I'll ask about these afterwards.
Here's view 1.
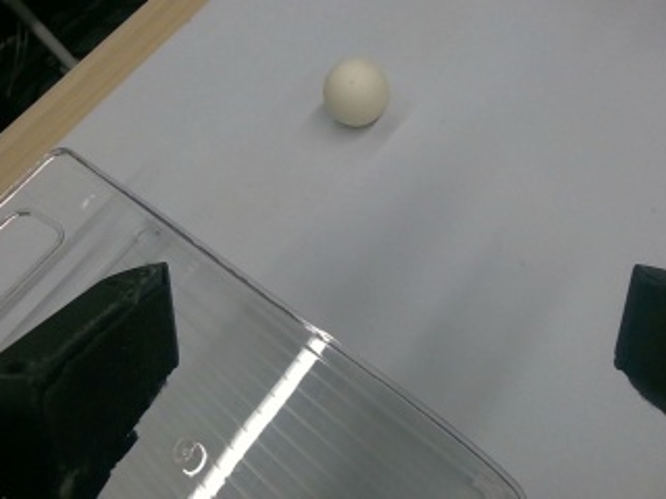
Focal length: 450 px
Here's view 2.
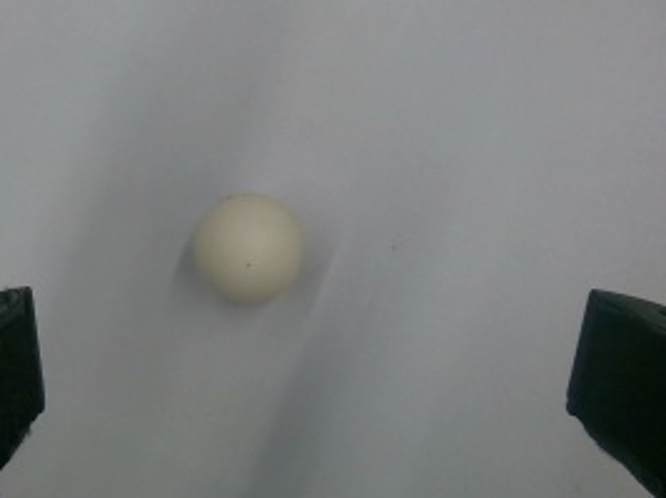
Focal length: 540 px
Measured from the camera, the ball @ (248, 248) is nineteen centimetres away.
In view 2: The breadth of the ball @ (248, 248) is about four centimetres.
